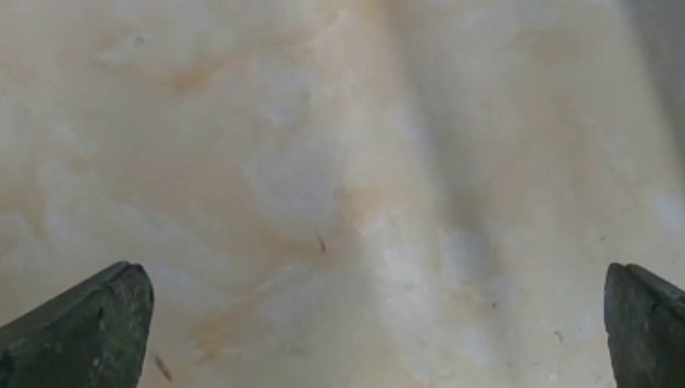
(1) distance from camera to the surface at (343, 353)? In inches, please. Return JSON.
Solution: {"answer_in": 8.9}
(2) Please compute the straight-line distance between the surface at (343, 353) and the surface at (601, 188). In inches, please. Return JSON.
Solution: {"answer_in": 3.5}
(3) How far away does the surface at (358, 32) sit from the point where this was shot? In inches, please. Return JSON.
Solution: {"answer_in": 9.0}
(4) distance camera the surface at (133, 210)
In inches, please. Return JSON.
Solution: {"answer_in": 8.9}
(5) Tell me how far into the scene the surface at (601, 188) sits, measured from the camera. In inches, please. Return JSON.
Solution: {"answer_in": 9.1}
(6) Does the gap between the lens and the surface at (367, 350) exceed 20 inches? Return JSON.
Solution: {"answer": false}
